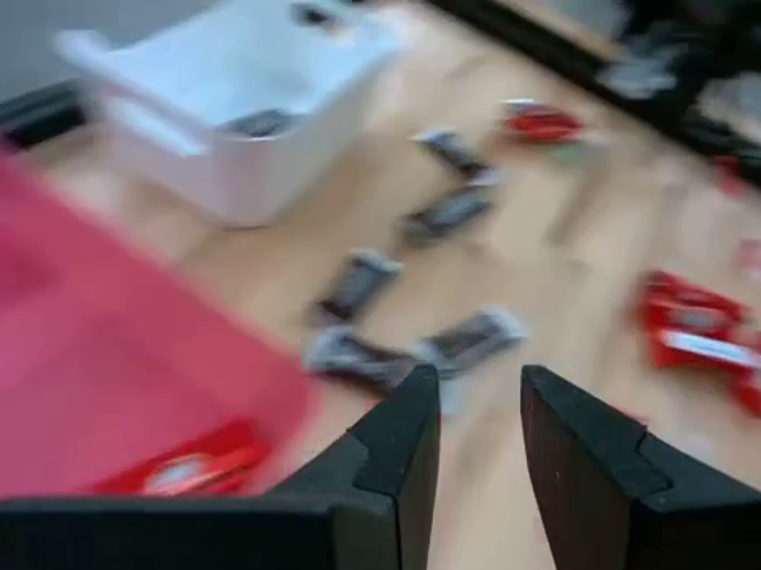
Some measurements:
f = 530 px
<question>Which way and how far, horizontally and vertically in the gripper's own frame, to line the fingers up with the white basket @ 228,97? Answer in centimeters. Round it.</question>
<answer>It's 18 cm to the left and 6 cm up in the gripper's frame.</answer>
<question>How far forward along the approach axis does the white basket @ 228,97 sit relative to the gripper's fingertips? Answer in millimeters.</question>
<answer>351 mm.</answer>
